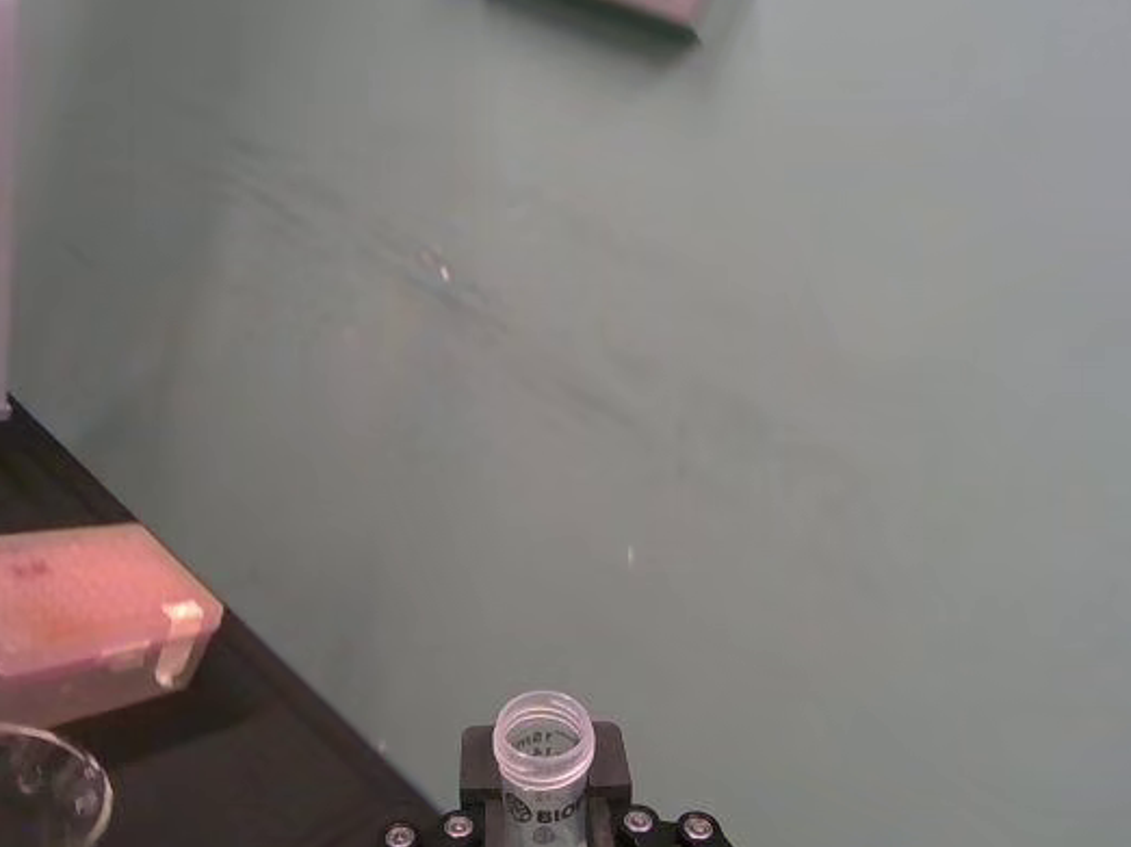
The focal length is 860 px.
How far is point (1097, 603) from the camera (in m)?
0.59
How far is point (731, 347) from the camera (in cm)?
71.7
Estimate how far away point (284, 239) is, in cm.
94.5
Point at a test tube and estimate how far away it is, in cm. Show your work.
Pixel: (542, 733)
Edges: (505, 808), (583, 808)
Apparent size = 583 - 505 = 78 px
Real size ≈ 1.3 cm
Depth = focal length × real size / apparent size = 860 × 1.3 / 78 = 14.3 cm
